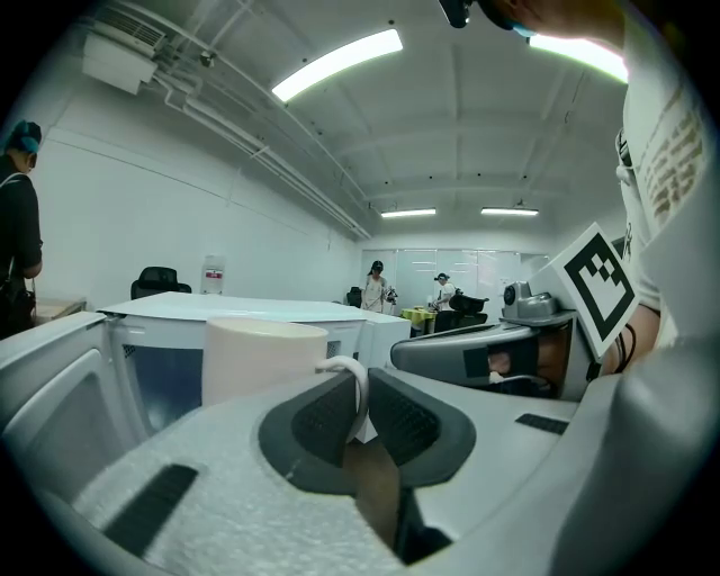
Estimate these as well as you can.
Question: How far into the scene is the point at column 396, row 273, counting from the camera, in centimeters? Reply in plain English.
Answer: In camera coordinates, the point at column 396, row 273 has a depth of 464.8 centimeters.

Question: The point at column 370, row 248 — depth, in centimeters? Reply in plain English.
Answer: In camera coordinates, the point at column 370, row 248 has a depth of 501.4 centimeters.

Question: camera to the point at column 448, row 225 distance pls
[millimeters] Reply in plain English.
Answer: The z-distance from the camera to the point at column 448, row 225 is 4222 millimeters.

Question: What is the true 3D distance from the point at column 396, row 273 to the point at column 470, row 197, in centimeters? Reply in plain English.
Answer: The direct distance between the point at column 396, row 273 and the point at column 470, row 197 works out to 285.5 centimeters.

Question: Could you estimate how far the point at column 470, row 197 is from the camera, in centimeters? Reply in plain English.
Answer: Relative to the camera, the point at column 470, row 197 sits at a depth of 361.4 centimeters.

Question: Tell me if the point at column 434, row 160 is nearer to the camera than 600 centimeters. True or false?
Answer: true

